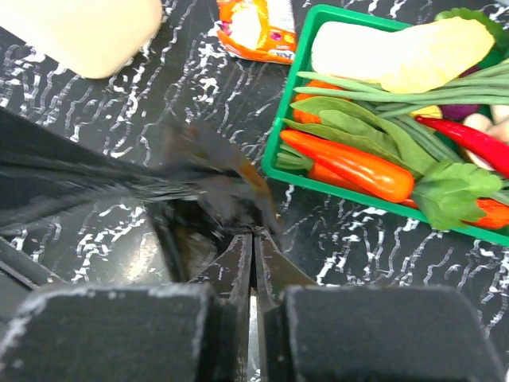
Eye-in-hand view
the green tray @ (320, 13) distance from lens ... 42.2 cm
sideways offset of the green tray from fingertips ... Right by 9.0 cm
fingers to the orange foil snack wrapper forward along the approach axis ... 38.6 cm
the orange foil snack wrapper lateral offset from the fingertips ... Right by 0.3 cm
